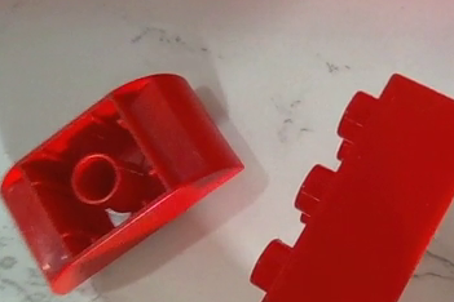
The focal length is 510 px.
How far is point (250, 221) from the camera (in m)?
0.14
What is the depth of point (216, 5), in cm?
15.0
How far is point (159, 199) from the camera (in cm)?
12.1
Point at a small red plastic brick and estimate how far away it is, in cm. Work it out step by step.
Pixel: (146, 151)
Endpoints: (25, 237), (204, 112)
Span in pixels = √((204 - 25)² + (237 - 112)²) = 218 px
True span ≈ 5.7 cm
Distance from the camera = focal length · true span / span in pixels = 510 · 5.7 / 218 = 13.3 cm
